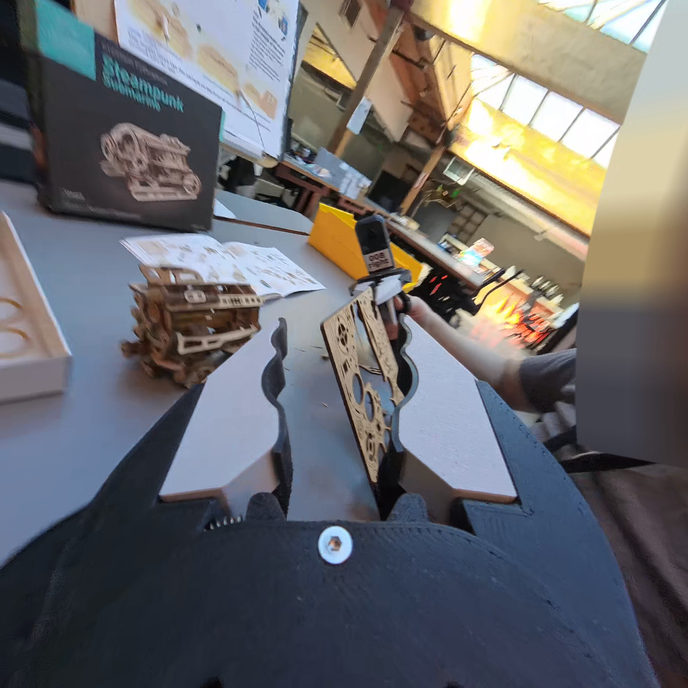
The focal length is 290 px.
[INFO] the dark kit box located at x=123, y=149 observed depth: 33.1 centimeters
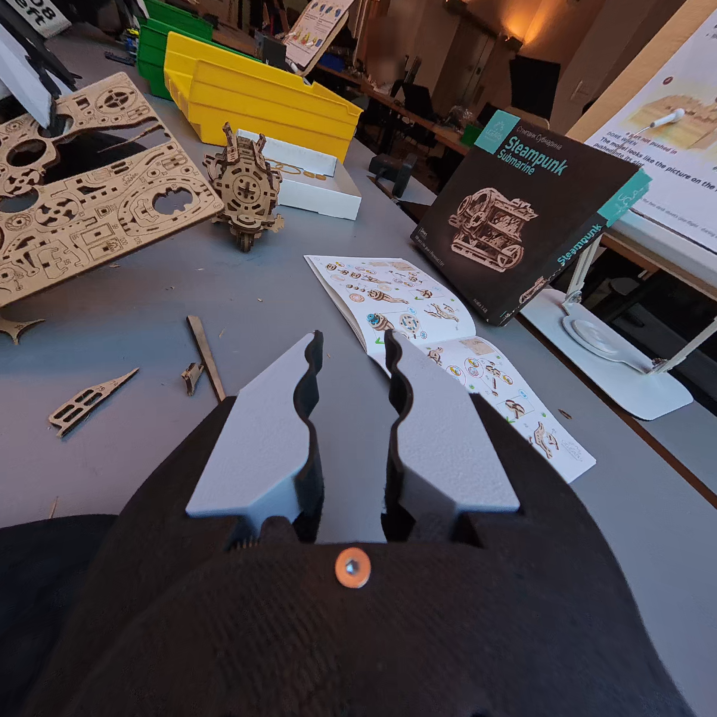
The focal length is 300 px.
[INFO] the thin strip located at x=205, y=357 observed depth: 19.9 centimeters
